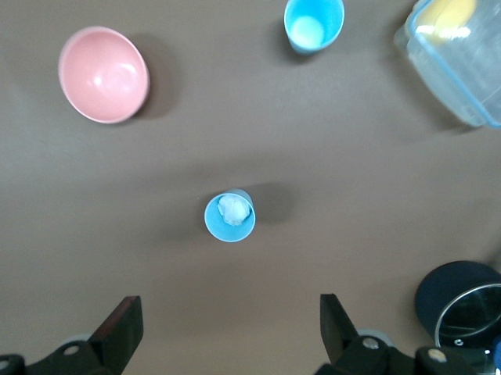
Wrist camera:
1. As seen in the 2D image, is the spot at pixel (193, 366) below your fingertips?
Yes.
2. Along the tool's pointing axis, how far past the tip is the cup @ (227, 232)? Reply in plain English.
The forward distance from the fingertips along the gripper's pointing direction to the cup @ (227, 232) is 33.5 cm.
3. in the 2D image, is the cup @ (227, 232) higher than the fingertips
Yes.
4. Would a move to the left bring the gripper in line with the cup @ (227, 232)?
Yes.
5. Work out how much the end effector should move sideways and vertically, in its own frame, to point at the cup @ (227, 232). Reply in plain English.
The alignment correction needed for the cup @ (227, 232) in the gripper's frame is 2.7 cm left and 5.2 cm down.
